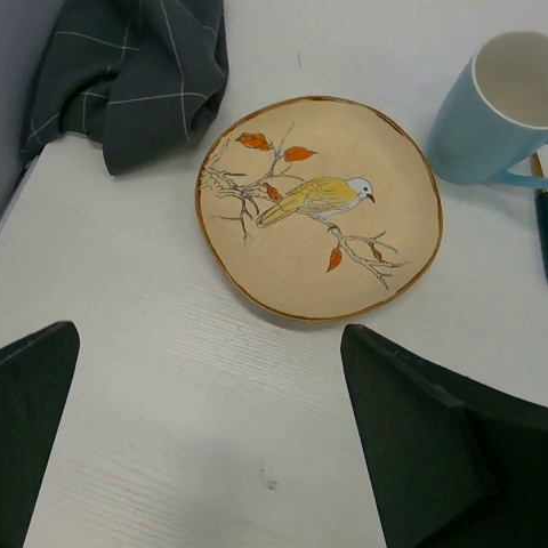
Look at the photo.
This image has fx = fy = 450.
In the frame, which way do you look from the plate located at column 317, row 202 to find the cloth located at column 133, row 77: down or up?
Answer: up
Does the cloth located at column 133, row 77 have to move left or right to be centred horizontally in the picture?
Answer: right
Taking the cloth located at column 133, row 77 as the reference point, is the plate located at column 317, row 202 to the right or to the left in the picture?
Answer: right
Based on the image, is the plate located at column 317, row 202 more than 10 cm across? Yes or no?
Answer: yes
